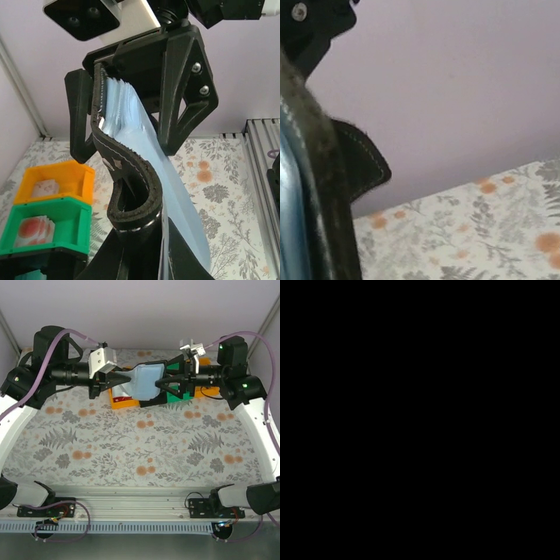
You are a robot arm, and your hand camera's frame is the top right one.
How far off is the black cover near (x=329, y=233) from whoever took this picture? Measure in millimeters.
65 mm
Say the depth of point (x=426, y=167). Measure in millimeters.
860 mm
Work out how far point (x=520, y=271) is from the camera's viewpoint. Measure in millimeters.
631 mm
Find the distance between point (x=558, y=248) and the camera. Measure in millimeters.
646 mm
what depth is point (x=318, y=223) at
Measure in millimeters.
64 mm
